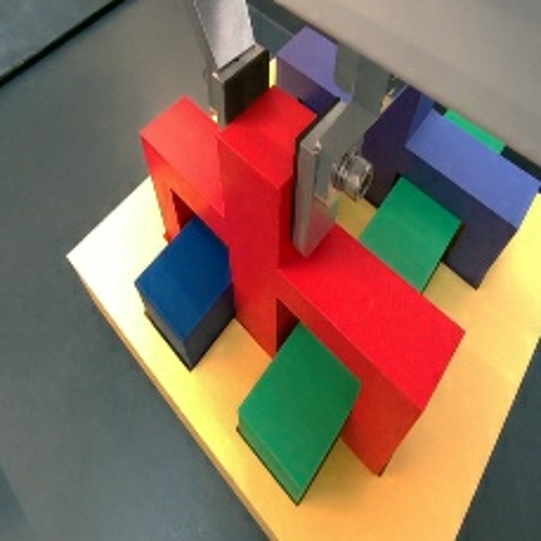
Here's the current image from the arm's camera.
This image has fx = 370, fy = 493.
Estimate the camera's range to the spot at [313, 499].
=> 17.0 centimetres
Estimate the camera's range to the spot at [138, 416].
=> 23.5 centimetres
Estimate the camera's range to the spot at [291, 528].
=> 16.5 centimetres
